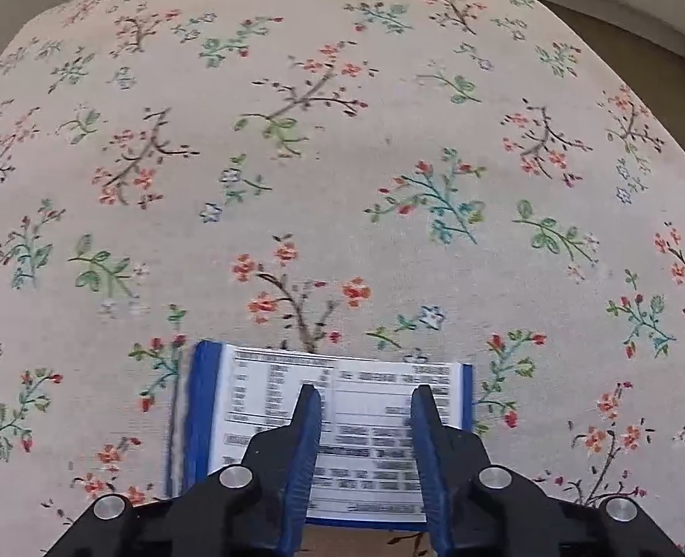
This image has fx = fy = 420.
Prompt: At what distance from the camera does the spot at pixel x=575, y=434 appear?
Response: 13.8 cm

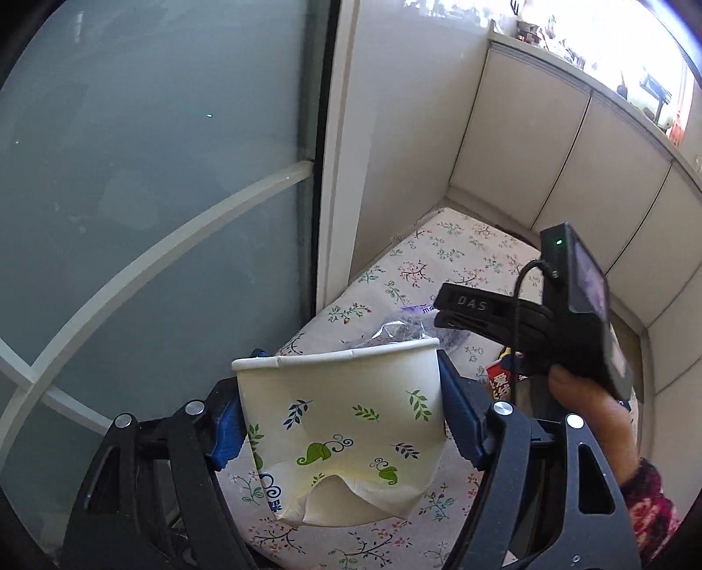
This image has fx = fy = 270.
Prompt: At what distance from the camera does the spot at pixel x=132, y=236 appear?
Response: 11.2 cm

